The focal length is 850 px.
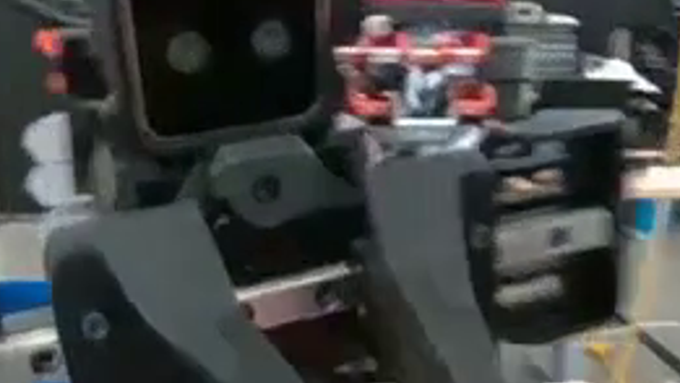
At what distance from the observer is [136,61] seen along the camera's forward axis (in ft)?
0.592

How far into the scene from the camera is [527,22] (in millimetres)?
4665

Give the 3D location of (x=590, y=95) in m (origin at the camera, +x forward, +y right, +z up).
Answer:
(2.143, 0.636, 0.241)

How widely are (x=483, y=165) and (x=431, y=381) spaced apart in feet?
0.181

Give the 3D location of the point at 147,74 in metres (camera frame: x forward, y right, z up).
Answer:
(0.183, -0.041, 0.024)

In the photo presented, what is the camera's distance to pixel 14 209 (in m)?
4.476

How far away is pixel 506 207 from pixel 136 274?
9.5 cm

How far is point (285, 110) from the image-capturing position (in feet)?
0.651

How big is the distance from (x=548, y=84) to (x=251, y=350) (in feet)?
6.848

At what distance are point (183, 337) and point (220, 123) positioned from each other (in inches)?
2.52

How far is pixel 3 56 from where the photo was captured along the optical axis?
4.430 m

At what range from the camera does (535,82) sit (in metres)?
2.202

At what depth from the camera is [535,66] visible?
7.360 ft

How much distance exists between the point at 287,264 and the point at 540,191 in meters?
0.066

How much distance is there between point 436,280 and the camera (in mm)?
156

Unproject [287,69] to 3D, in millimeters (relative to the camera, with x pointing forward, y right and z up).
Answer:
(195, -12, 27)

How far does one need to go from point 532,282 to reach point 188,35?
10.3cm

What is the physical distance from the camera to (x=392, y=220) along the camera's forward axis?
168 millimetres
